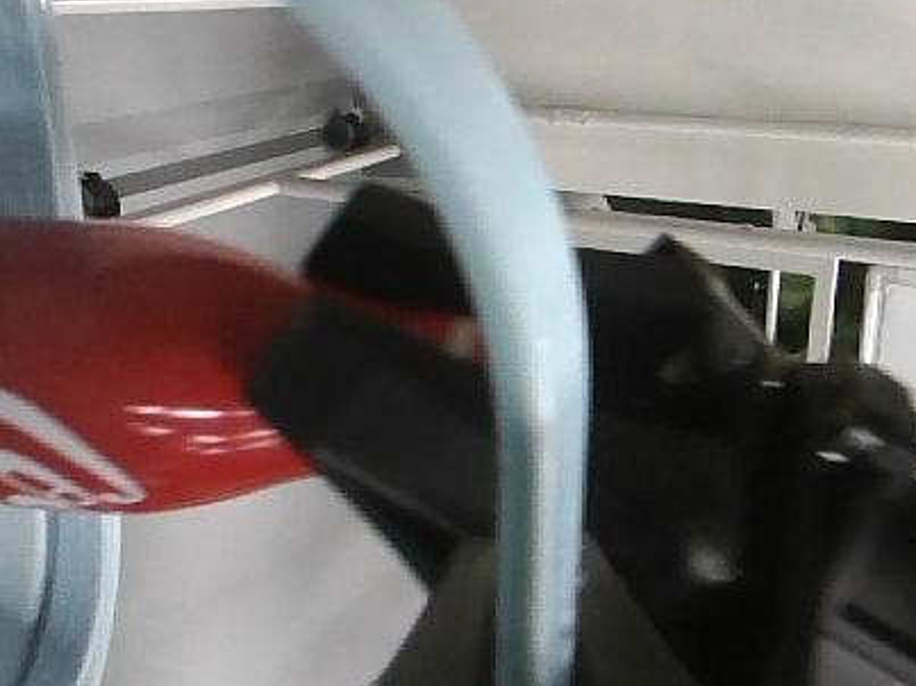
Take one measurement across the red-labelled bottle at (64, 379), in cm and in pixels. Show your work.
Physical size ≈ 4.7 cm
Edge pixels: (64, 223), (64, 507)
Size in pixels = 507 − 223 = 284 px
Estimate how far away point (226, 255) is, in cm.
19.2
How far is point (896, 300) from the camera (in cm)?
112.5
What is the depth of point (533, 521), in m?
0.085
